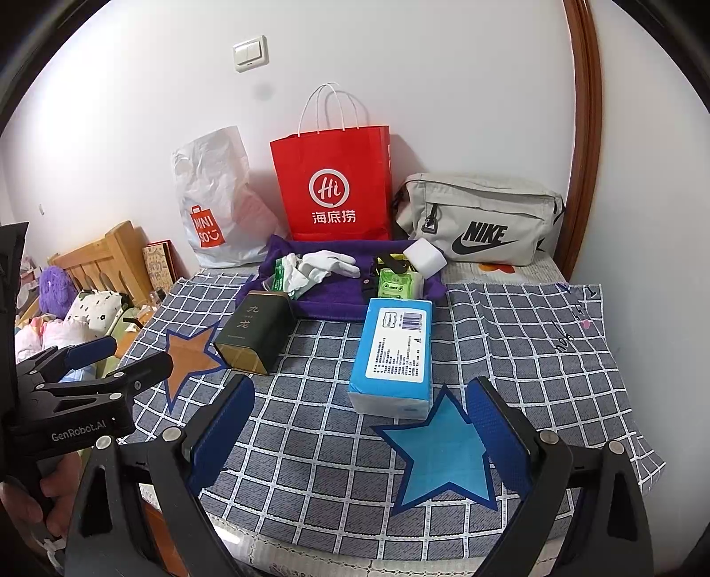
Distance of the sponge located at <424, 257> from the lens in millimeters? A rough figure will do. 458 millimeters.
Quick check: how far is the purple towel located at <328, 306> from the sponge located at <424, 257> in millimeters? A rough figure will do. 184 millimeters.
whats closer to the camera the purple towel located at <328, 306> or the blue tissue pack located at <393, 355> The blue tissue pack.
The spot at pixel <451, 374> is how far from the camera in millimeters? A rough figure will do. 345 millimeters.
